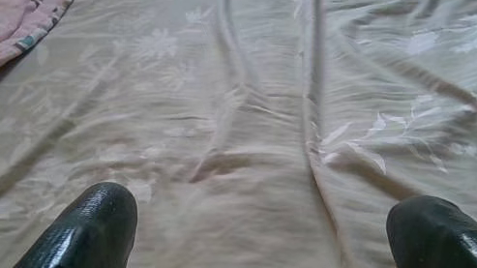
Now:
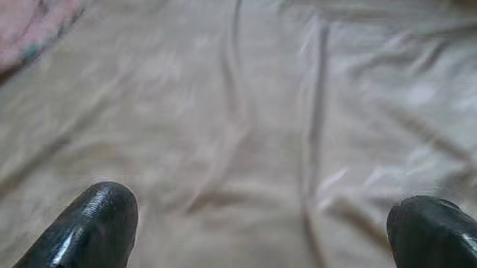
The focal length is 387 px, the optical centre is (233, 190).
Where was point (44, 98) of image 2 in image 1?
[45, 86]
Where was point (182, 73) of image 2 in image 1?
[178, 47]
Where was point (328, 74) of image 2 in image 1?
[324, 32]
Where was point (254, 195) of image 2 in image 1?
[258, 157]
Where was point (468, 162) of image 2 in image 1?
[474, 103]
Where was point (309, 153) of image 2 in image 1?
[310, 111]
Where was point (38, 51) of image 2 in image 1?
[35, 40]
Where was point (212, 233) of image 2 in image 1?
[219, 197]
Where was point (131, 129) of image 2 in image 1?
[132, 106]
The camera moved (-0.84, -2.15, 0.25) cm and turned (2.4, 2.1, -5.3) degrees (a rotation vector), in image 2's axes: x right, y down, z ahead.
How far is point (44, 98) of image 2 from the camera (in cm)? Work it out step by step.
Same point in image 1: (45, 86)
Lens distortion: small
Corrected for the turn = (45, 86) rotated by (-2.4, -2.1, 5.3) degrees = (39, 84)
Shift in y = 84 - 98 = -14 px
Pixels from centre = 84 - 190 = -106 px
Depth = (focal length * move down - pixels from centre * move ahead) / shift = (387 * (-2.15) - (-106) * 0.25) / (-14) = (-832.05 - (-26.5)) / (-14) = -805.55 / (-14) = 57.5 cm
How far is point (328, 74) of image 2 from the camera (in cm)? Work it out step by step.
Same point in image 1: (324, 32)
Lens distortion: small
Corrected for the turn = (324, 32) rotated by (-2.4, -2.1, 5.3) degrees = (321, 60)
Shift in y = 60 - 74 = -14 px
Pixels from centre = 60 - 190 = -130 px
Depth = (focal length * move down - pixels from centre * move ahead) / shift = (387 * (-2.15) - (-130) * 0.25) / (-14) = (-832.05 - (-32.5)) / (-14) = -799.55 / (-14) = 57.1 cm
